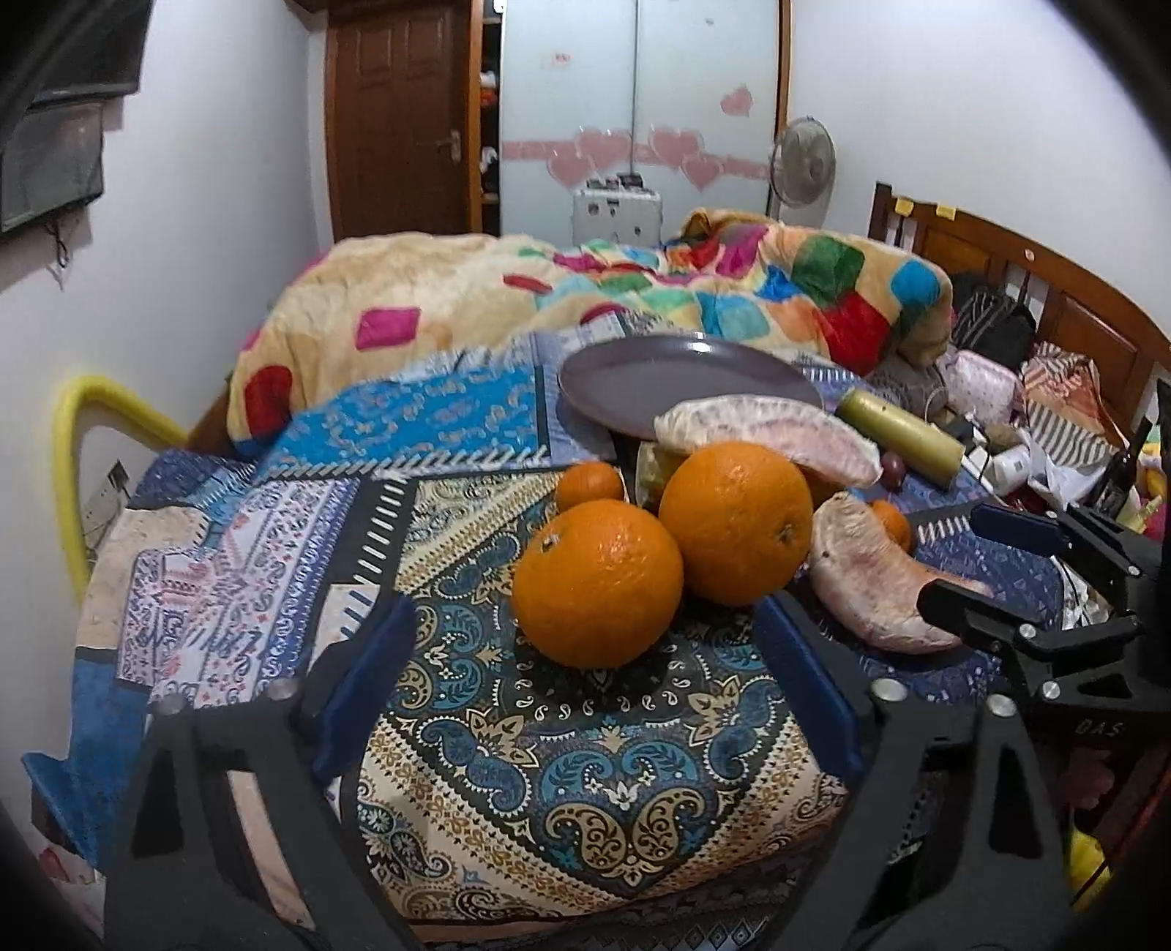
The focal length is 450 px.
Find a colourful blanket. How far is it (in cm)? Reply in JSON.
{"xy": [586, 293], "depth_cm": 54.8}
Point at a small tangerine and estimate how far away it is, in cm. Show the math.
Location: (590, 483)
Edge pixels: (556, 491), (620, 478)
Apparent size = √((620 - 556)² + (491 - 478)²) = 65 px
True size ≈ 3.2 cm
Distance from the camera = focal length · true size / apparent size = 450 · 3.2 / 65 = 22.2 cm
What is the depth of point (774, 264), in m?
0.79
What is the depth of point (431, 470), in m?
0.26
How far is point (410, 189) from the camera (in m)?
2.06
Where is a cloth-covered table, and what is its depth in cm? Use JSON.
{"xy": [513, 769], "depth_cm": 12.1}
